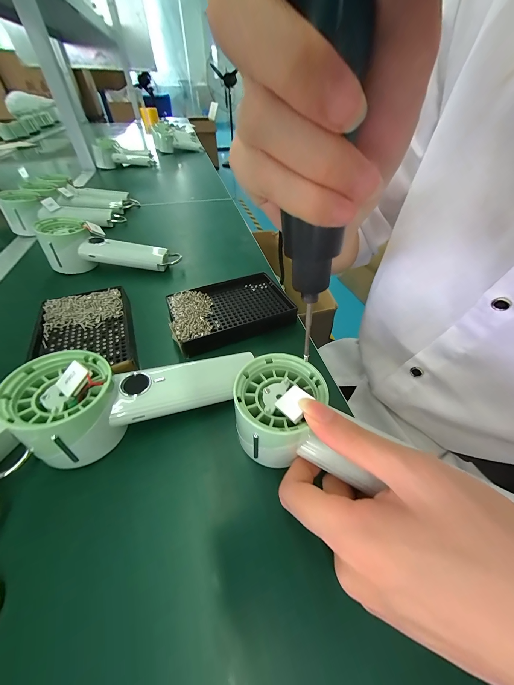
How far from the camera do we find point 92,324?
0.275m

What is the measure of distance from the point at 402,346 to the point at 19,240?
650mm

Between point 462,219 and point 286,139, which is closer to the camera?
point 286,139

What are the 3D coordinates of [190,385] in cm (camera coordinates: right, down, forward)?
(-5.5, 3.6, 20.1)

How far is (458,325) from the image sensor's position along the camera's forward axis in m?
0.224

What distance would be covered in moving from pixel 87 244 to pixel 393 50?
1.311ft

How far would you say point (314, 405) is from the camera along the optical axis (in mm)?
152

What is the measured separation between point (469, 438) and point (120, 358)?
0.363 meters

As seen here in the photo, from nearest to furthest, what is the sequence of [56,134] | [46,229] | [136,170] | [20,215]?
1. [46,229]
2. [20,215]
3. [136,170]
4. [56,134]

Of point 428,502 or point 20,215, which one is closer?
point 428,502

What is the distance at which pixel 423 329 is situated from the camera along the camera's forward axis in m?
0.249

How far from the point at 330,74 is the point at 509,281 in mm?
196

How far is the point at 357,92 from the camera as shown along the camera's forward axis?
7.7 centimetres

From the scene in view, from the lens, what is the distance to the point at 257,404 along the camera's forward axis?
171 mm

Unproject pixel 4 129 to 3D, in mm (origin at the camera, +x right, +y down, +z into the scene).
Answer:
(-1228, -1039, 1194)

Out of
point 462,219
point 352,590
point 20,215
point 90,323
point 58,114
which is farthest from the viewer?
point 58,114

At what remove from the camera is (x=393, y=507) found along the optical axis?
0.112 metres

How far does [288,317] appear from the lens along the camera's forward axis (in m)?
0.298

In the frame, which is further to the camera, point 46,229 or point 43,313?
point 46,229

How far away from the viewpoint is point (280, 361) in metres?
0.190

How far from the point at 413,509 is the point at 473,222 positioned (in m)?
0.217

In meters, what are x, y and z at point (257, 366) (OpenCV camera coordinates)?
(0.001, 0.018, 0.187)

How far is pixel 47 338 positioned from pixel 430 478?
1.127 ft
